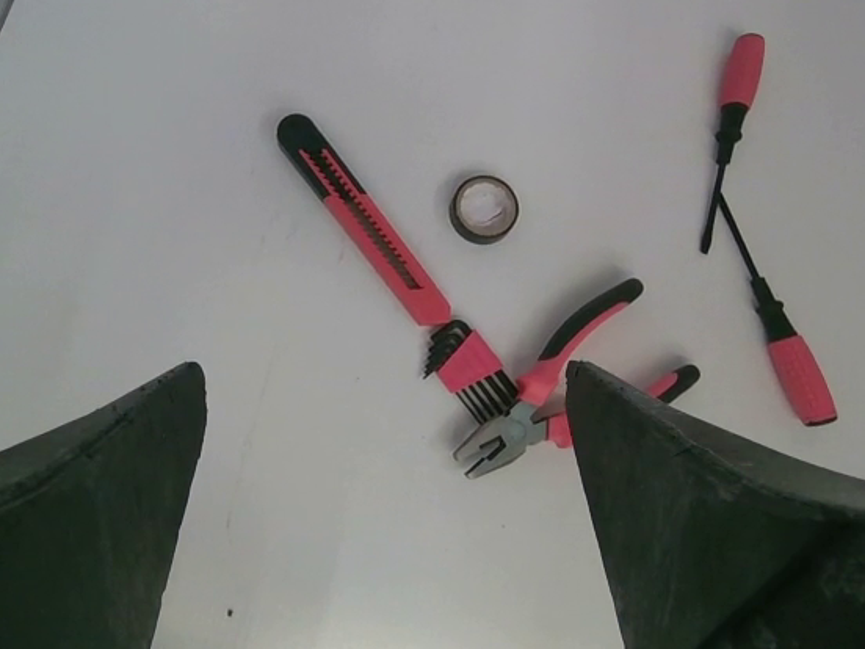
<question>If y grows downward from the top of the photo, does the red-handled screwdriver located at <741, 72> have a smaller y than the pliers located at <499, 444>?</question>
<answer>yes</answer>
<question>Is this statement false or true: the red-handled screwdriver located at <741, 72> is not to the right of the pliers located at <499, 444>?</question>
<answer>false</answer>
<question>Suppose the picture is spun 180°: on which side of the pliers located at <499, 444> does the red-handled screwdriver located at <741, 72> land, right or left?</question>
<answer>left</answer>
